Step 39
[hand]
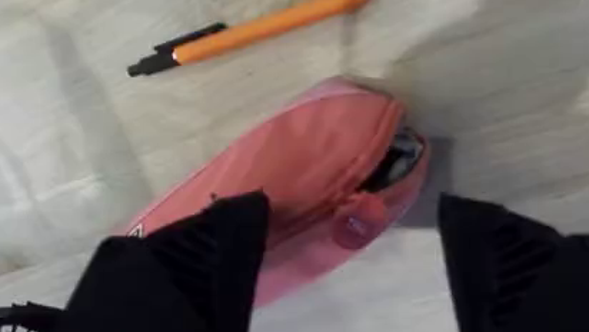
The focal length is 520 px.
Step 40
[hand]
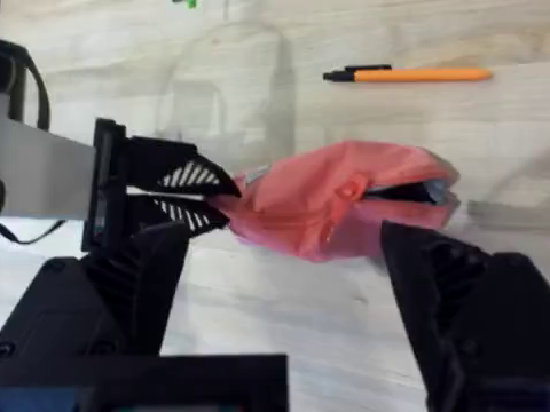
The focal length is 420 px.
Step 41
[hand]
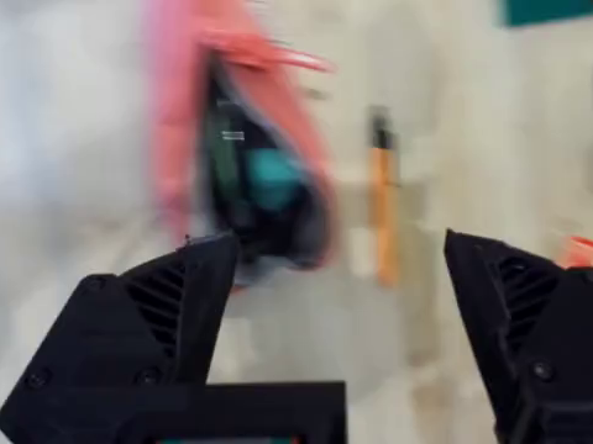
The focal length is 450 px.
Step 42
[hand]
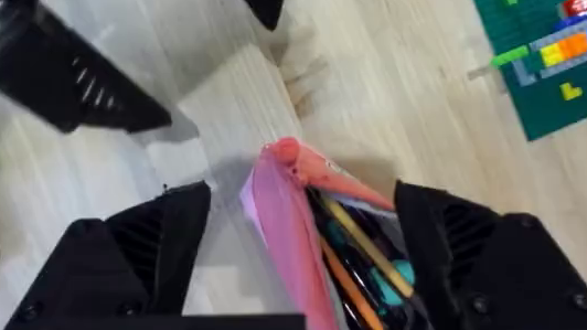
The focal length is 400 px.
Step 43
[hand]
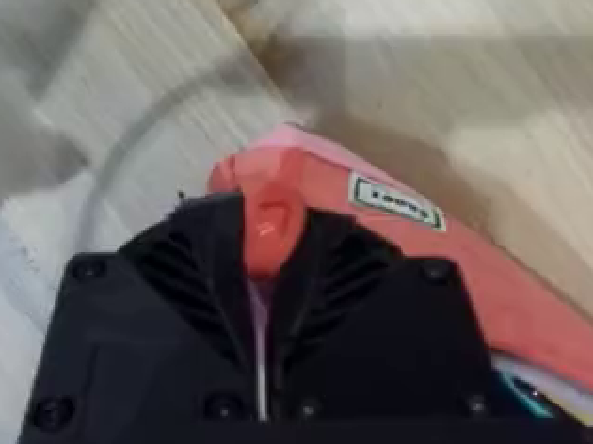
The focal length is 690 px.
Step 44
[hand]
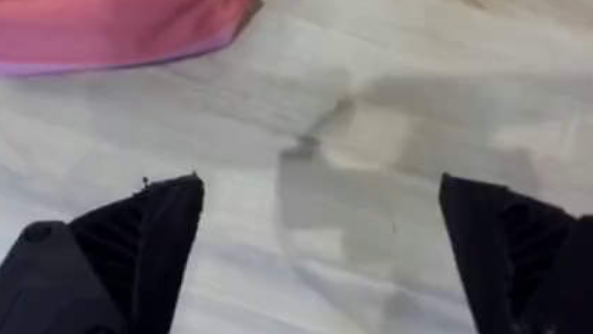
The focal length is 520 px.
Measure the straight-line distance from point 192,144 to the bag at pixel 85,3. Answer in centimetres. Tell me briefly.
Straight line: 13.2 cm.
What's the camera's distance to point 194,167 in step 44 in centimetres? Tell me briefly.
Roughly 41.6 cm.
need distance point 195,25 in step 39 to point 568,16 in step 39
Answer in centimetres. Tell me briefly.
roughly 19.4 cm
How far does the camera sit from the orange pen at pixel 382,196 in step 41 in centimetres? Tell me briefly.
Looks like 35.0 cm.
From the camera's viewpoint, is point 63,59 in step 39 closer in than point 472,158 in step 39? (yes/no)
no
